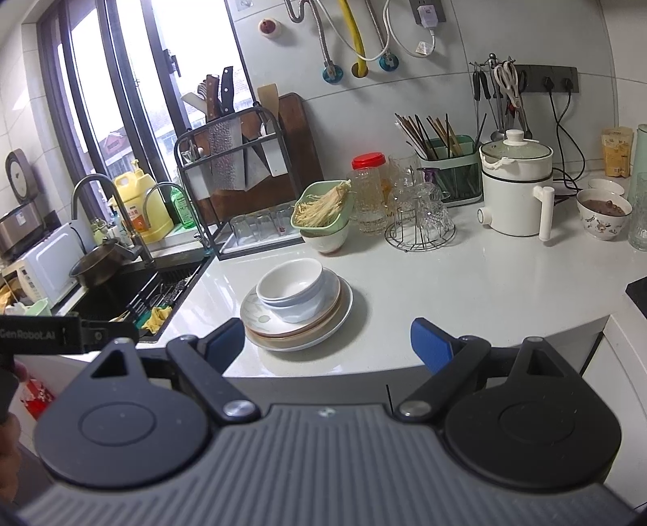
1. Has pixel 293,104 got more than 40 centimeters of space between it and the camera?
yes
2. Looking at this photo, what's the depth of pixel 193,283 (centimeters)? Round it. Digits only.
75
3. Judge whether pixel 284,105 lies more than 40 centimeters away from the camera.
yes
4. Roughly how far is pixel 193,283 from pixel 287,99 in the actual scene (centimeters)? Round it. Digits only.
56
